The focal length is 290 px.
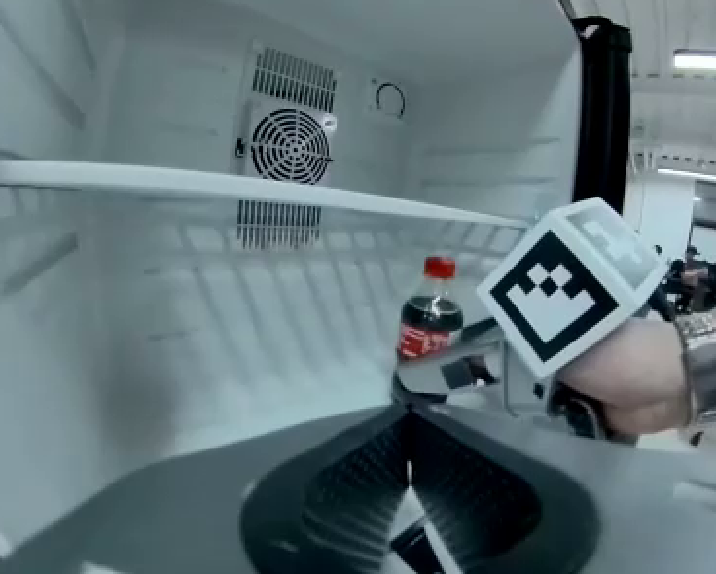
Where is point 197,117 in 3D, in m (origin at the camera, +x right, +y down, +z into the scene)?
(-0.139, -0.139, 0.214)

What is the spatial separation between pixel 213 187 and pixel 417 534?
26.3cm

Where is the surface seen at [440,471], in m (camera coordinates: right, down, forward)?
(0.026, 0.063, 0.089)

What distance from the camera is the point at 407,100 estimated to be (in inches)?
12.92

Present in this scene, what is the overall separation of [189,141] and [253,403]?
0.27m

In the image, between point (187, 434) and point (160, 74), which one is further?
point (187, 434)

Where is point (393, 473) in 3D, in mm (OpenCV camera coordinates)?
(11, 69, 98)

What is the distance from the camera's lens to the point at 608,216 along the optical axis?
5.11 inches

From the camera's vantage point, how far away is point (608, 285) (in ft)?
0.34

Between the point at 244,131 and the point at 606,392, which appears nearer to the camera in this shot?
the point at 606,392

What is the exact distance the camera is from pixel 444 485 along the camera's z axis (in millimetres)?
87

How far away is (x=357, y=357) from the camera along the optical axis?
38.5 cm

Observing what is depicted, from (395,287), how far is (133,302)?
29.9 cm

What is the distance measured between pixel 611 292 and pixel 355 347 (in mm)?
310

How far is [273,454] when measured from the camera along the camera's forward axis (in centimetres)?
7.5

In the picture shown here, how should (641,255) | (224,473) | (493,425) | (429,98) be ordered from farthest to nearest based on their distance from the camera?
(429,98), (641,255), (493,425), (224,473)

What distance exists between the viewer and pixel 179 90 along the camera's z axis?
0.651 ft

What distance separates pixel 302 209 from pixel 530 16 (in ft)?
0.93

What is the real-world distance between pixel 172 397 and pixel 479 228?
1.173 feet

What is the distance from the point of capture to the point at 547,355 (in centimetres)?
13.0

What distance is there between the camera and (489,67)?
24.6 centimetres

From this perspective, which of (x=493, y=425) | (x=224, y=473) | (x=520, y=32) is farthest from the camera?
(x=520, y=32)
